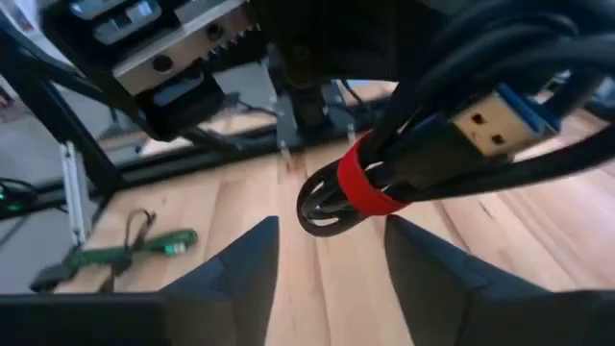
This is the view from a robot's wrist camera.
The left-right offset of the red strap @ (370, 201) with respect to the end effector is 0.012m to the right.
